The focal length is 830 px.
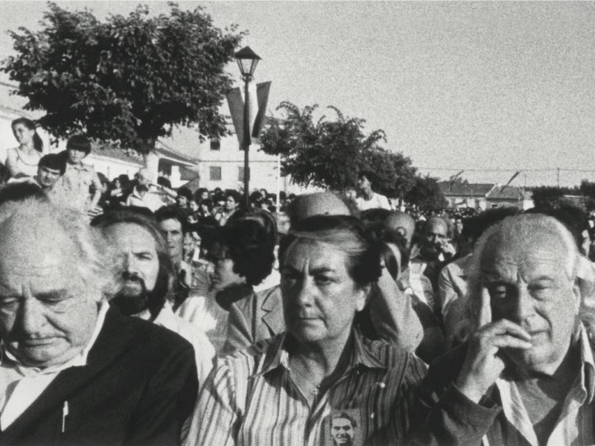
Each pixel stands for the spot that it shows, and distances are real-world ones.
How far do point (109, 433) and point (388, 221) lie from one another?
452 centimetres

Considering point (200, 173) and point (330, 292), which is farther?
point (200, 173)

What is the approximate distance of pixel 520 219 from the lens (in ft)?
9.40

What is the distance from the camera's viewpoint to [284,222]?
7641 mm

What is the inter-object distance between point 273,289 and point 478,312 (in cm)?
149

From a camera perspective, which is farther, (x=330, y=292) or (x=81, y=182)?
(x=81, y=182)

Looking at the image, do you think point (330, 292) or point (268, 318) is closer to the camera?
point (330, 292)

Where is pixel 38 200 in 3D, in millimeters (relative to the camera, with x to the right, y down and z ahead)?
(-1059, -93, 3375)

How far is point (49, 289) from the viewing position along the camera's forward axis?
2.77m

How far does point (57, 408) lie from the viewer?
266 centimetres

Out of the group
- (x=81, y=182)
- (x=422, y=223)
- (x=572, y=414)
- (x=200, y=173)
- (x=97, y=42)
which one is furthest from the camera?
(x=200, y=173)

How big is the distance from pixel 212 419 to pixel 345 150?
29387mm

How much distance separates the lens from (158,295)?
3.84 m

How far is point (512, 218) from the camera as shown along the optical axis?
2889 mm

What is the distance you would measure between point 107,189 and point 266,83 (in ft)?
10.9

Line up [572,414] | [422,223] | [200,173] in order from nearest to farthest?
[572,414] → [422,223] → [200,173]

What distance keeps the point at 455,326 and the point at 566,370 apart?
766 millimetres

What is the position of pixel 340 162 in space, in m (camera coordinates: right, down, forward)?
(1.64, -2.32, 31.41)

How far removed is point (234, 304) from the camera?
13.3 ft

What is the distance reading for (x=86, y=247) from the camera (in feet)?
9.57

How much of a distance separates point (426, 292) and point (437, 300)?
0.32ft

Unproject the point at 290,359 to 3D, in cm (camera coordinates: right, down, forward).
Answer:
(-2, 49, 295)

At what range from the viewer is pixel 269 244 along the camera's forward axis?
16.2 ft
